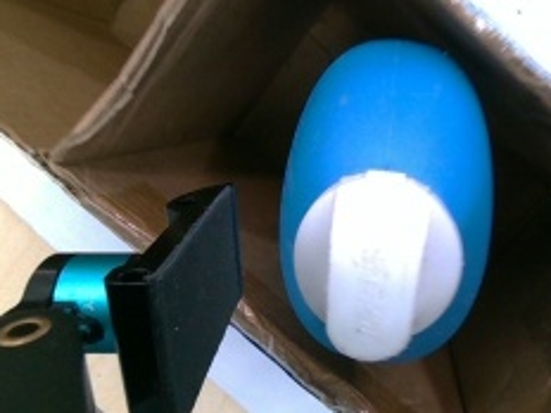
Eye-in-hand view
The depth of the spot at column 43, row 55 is 20 cm.
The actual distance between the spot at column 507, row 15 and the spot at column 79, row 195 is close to 23 cm.
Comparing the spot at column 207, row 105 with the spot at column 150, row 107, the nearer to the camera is the spot at column 150, row 107.
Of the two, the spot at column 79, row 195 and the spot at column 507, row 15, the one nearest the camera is the spot at column 79, row 195.
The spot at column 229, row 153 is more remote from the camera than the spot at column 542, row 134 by 11 cm.
